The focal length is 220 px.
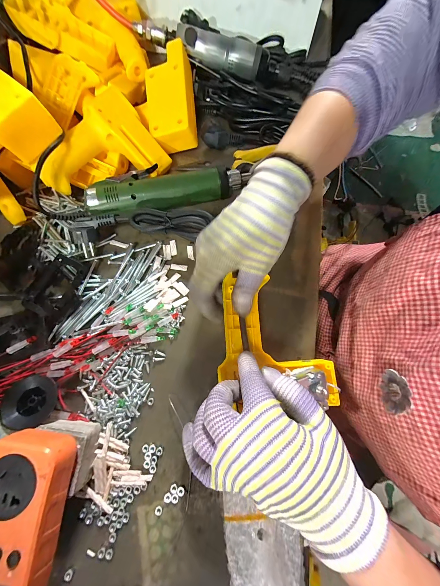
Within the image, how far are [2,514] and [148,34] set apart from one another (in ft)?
1.832

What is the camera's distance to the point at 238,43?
31.2 cm

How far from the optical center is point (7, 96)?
21.8 centimetres

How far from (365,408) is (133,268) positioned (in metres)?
0.302

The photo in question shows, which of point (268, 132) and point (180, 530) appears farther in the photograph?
point (268, 132)

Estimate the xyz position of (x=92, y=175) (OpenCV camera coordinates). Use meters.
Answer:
(-0.182, -0.168, 0.308)

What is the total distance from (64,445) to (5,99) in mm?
338

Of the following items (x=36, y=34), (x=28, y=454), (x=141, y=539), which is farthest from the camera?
(x=36, y=34)

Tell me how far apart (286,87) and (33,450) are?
1.804ft

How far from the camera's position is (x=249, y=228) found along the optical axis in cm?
17.7

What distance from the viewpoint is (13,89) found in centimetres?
22.0

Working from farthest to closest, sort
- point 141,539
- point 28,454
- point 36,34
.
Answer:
point 36,34 → point 141,539 → point 28,454

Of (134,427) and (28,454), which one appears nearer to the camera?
(28,454)

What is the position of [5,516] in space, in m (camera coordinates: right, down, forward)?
(-0.159, 0.165, 0.160)

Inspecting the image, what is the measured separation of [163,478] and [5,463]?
135 millimetres

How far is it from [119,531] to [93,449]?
0.078 m

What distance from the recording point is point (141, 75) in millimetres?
311

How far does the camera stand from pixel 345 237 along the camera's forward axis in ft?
3.294

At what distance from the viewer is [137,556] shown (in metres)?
0.204

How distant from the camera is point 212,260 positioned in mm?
188

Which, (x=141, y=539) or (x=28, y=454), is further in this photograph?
(x=141, y=539)

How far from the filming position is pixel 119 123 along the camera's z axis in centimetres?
28.1

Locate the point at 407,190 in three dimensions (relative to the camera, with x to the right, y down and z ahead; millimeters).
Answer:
(1138, -622, 1316)
